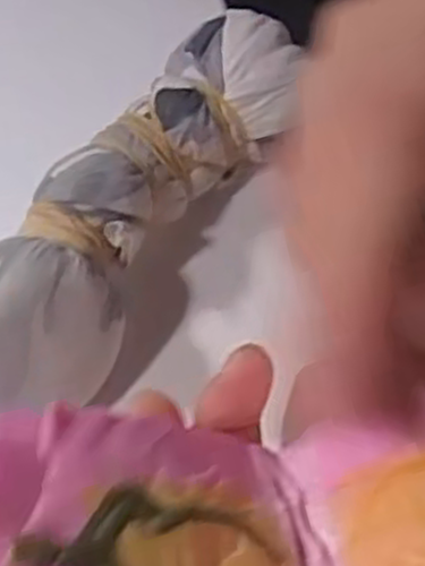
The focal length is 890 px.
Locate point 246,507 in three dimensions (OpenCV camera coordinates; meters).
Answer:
(0.007, 0.046, 0.195)

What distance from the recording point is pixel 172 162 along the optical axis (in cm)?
27.5

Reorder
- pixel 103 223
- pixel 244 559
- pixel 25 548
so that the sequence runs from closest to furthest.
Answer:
pixel 25 548, pixel 244 559, pixel 103 223

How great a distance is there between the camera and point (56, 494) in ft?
0.56

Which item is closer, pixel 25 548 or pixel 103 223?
pixel 25 548

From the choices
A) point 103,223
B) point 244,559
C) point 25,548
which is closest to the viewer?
point 25,548

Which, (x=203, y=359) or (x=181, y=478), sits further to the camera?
(x=203, y=359)

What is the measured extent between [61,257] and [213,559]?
0.10 m

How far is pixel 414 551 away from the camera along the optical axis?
187 millimetres

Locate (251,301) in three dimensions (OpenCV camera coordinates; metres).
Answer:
(0.012, 0.005, 0.288)

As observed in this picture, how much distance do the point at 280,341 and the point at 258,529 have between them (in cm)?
9.6

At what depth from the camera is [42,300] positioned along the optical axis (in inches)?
9.60

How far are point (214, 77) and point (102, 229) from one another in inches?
2.32

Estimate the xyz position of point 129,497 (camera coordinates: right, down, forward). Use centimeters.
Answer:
(-1.5, 4.0, 17.9)

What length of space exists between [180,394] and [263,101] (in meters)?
0.09

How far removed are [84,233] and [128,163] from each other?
25 mm

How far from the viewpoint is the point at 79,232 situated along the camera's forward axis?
262mm

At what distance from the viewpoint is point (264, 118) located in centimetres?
27.7

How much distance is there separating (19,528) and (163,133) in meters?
0.14

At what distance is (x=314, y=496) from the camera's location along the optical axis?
20.3 cm

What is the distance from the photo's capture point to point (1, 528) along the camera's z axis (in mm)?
164

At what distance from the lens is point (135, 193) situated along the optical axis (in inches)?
10.41

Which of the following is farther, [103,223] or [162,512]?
[103,223]
